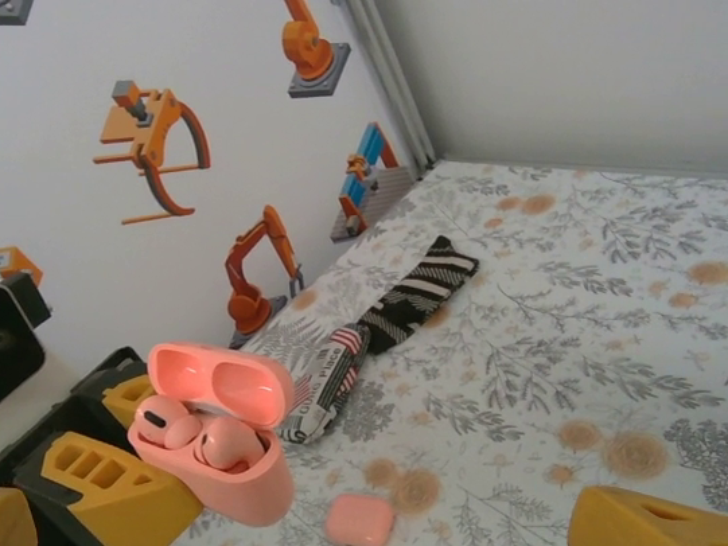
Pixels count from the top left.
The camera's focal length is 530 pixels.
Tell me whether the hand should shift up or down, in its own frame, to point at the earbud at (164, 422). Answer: Down.
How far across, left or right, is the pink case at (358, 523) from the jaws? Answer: 5.0 centimetres to the right.
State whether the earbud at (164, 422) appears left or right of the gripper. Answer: Left.
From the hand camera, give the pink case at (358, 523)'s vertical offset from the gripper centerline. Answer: 28.1 centimetres down.
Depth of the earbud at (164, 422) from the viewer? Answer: 16.9 centimetres.
